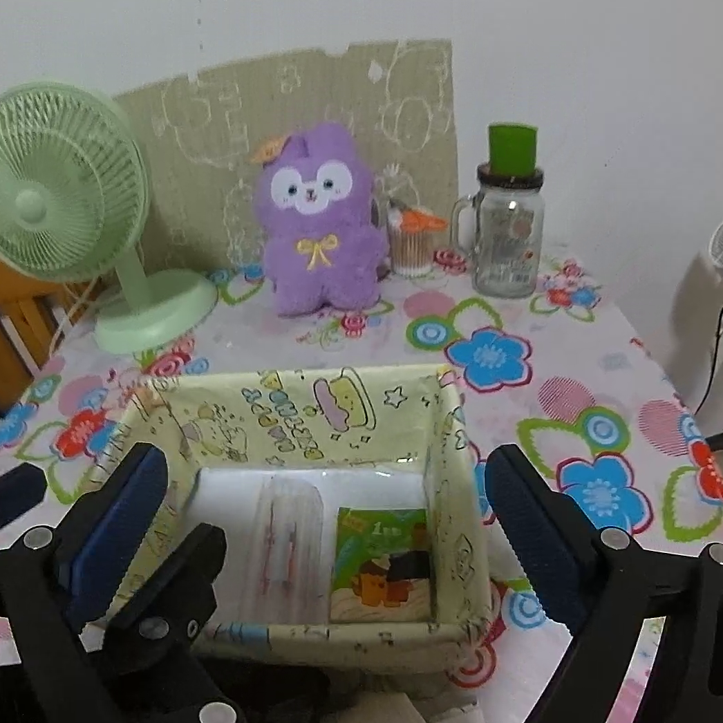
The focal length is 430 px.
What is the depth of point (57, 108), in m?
0.280
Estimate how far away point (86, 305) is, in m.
0.621
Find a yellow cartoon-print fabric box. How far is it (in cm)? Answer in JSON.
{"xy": [300, 411], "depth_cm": 26.1}
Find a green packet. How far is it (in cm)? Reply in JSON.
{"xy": [384, 557], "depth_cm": 21.2}
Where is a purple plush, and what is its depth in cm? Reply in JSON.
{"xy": [321, 224], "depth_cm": 44.6}
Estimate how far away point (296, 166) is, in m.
0.462
